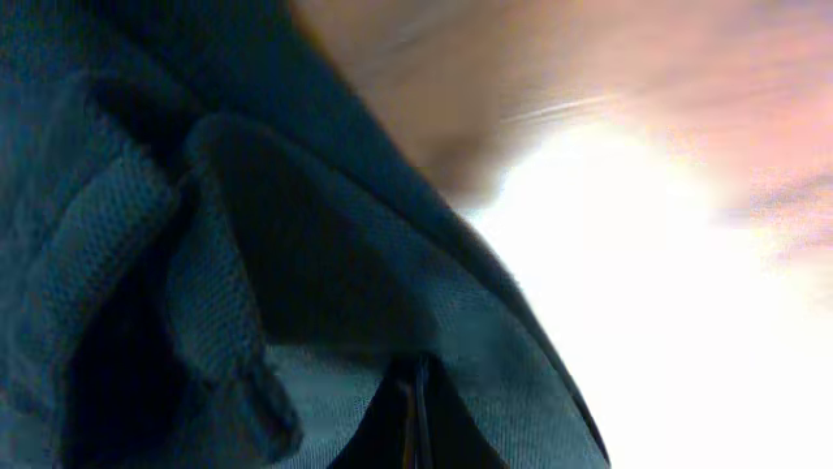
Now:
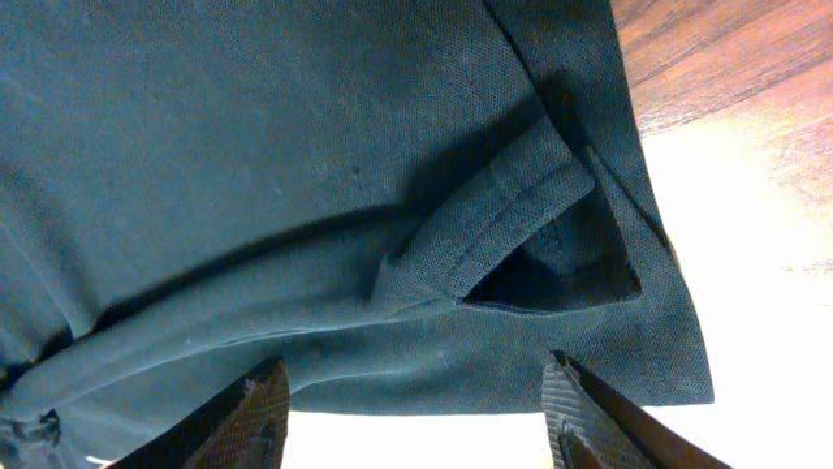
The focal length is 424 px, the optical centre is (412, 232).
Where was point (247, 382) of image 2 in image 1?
on the gripper
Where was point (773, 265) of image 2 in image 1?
[662, 228]
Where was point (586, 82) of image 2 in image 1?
moved
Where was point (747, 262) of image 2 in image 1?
[625, 233]
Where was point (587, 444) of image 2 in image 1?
on the gripper
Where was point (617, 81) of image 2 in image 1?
moved
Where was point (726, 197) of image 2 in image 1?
[563, 135]
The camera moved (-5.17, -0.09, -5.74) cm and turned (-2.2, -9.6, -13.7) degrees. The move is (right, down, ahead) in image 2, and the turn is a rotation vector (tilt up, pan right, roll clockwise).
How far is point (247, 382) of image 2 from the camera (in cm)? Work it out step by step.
In image 1: it moves with the camera, so can't triangulate
Estimated depth ≈ 7.7 cm
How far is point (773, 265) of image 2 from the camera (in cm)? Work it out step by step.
In image 1: (662, 228)
Lens distortion: small
Corrected for the turn = (662, 228) rotated by (2.2, 9.6, 13.7) degrees = (763, 286)
Disparity in y = 286 - 265 = 21 px
Pixels from centre = 286 - 232 = 54 px
Depth = (focal length * move down - pixels from centre * move ahead) / disparity = (424 * (-0.09) - 54 * (-5.74)) / 21 = (-38.16 - (-309.96)) / 21 = 271.8 / 21 = 12.9 cm
